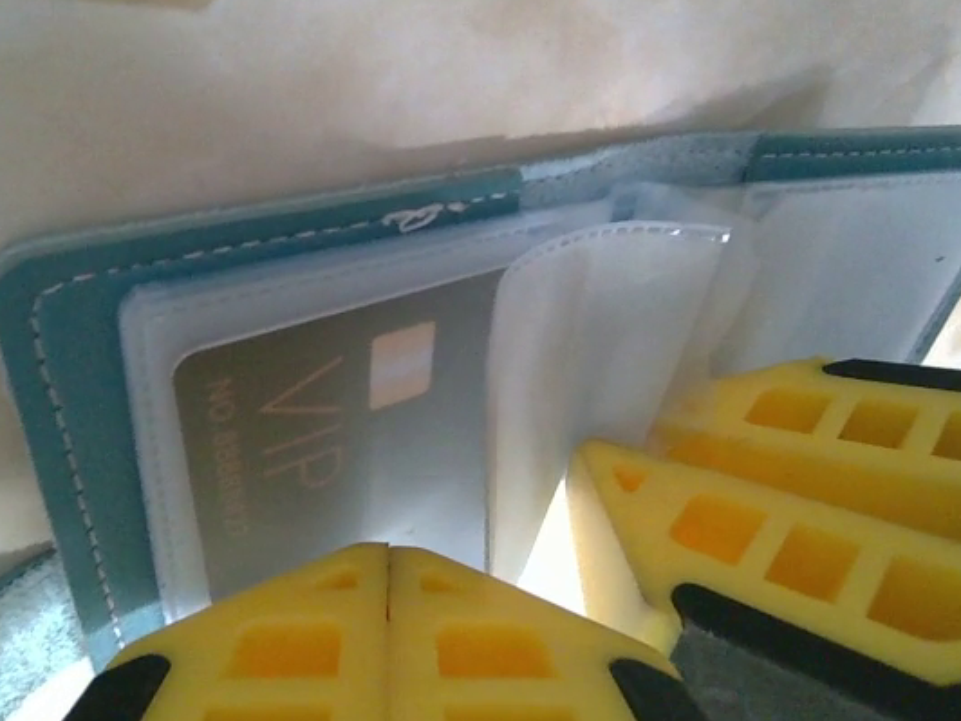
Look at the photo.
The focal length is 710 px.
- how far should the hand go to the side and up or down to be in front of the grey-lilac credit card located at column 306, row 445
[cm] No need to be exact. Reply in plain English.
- To aim the arm at the grey-lilac credit card located at column 306, row 445, jog it 1 cm to the left and 2 cm up.
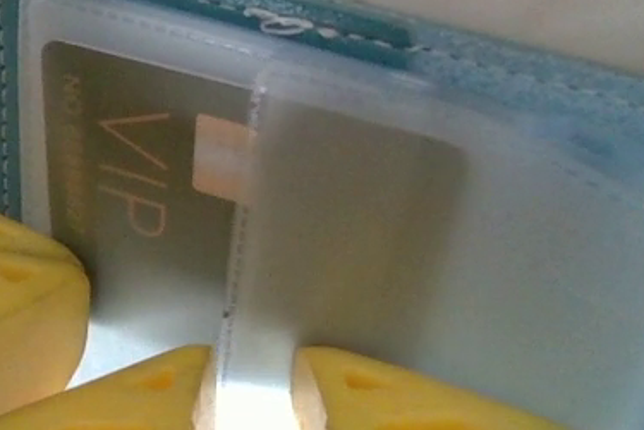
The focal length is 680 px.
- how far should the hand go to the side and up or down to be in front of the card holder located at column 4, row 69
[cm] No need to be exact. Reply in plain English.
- To aim the arm at the card holder located at column 4, row 69, jog it 4 cm to the left and 4 cm up.
